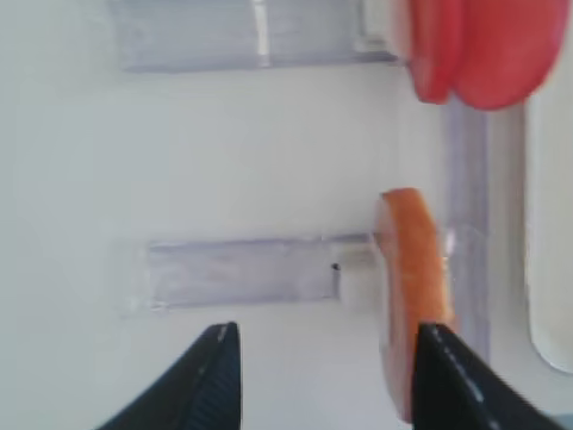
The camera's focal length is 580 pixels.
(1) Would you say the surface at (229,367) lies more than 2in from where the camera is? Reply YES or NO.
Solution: YES
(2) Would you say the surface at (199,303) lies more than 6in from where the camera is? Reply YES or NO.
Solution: YES
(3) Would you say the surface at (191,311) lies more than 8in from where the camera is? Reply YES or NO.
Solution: YES
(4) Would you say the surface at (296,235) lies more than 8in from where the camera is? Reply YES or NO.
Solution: YES
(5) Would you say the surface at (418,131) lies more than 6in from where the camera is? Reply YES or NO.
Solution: YES
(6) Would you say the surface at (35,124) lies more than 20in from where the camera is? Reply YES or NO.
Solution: NO
